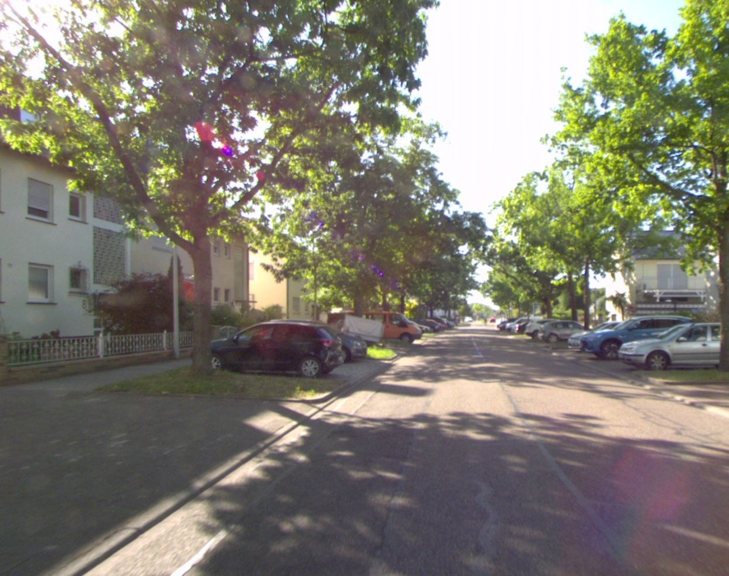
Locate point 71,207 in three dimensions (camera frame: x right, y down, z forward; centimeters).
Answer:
(-1048, -286, 2183)

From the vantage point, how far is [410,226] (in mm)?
33094

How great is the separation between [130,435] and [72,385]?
538cm

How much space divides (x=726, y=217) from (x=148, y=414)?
13.9 metres

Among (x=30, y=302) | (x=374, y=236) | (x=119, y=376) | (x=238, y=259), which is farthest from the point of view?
(x=238, y=259)

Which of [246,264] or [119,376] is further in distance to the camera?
[246,264]

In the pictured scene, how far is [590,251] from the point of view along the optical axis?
80.7ft

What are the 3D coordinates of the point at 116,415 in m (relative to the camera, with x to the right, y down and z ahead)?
(-3.97, 2.14, 9.43)

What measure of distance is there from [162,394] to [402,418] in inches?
201

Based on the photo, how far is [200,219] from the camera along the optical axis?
1221 centimetres

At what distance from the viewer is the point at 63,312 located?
20.7 metres

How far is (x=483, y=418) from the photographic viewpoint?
8756mm

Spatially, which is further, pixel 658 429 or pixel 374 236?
pixel 374 236

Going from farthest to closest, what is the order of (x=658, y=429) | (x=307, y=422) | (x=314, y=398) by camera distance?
1. (x=314, y=398)
2. (x=307, y=422)
3. (x=658, y=429)

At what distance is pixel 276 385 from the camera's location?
1276 cm

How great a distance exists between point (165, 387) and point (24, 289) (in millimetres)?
10064

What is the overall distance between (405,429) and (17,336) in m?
13.9

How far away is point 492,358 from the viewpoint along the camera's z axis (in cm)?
2081

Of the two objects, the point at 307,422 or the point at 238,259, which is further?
the point at 238,259

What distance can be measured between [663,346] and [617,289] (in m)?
33.3

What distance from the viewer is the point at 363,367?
18.4 m

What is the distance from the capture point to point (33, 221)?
19.8 metres

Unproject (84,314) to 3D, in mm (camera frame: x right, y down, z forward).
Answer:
(-10133, 1071, 21704)
